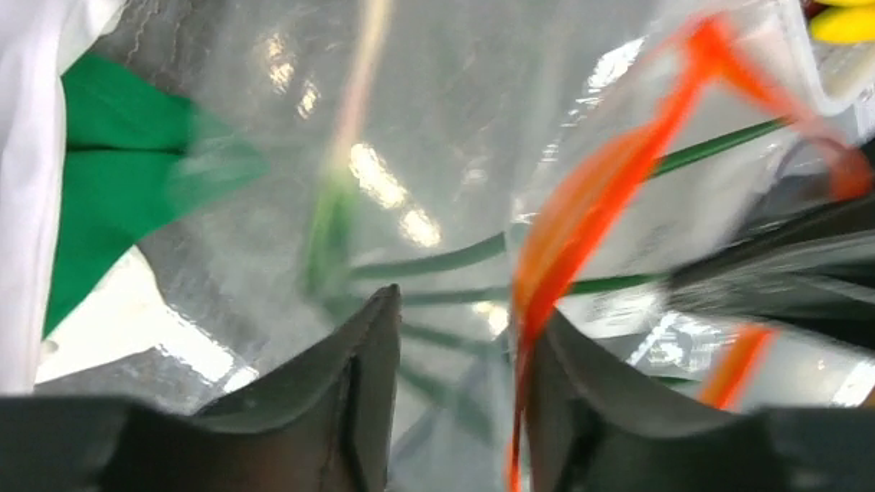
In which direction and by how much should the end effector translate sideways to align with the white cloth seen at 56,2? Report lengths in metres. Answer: My estimate is 0.152 metres to the left.
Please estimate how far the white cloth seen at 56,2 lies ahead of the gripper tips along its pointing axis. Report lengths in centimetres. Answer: Roughly 12.0 centimetres.
